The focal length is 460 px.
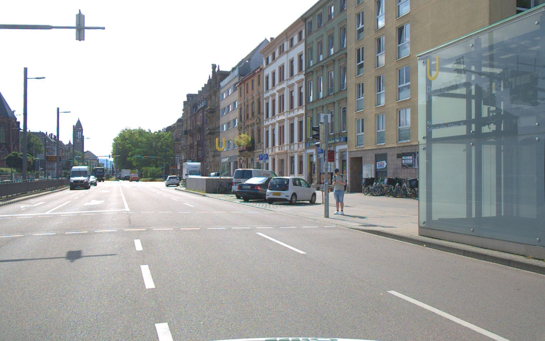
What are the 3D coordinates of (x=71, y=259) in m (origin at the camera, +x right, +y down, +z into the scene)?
(-3.68, 1.55, 8.20)

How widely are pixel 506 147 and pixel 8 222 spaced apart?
46.8ft

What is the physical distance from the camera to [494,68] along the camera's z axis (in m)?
9.21

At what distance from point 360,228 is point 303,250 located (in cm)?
431

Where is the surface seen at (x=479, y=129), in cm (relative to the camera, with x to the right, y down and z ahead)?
(423, -76, 960)

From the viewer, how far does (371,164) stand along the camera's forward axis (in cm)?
3515

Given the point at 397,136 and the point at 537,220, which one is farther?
the point at 397,136

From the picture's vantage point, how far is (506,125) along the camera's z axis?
8912 millimetres

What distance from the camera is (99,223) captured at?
44.0 ft

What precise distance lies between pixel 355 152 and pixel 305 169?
1076 centimetres

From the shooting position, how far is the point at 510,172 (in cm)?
885

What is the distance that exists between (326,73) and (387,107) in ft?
37.1

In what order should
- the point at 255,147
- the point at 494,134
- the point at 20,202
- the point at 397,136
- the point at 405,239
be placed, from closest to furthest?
the point at 494,134
the point at 405,239
the point at 20,202
the point at 397,136
the point at 255,147

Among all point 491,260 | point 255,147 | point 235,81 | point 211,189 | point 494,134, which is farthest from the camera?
point 235,81

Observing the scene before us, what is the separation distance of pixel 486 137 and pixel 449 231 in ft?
7.25

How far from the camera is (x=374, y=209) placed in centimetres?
2166

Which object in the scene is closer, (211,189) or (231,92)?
(211,189)

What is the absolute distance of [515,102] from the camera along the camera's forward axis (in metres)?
8.74

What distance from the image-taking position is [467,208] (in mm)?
9870

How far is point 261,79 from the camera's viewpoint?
61.9 meters

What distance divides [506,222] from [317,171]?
36.1 m

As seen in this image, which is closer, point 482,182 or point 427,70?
point 482,182

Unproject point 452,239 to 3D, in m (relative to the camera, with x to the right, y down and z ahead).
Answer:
(3.92, 1.52, 10.23)
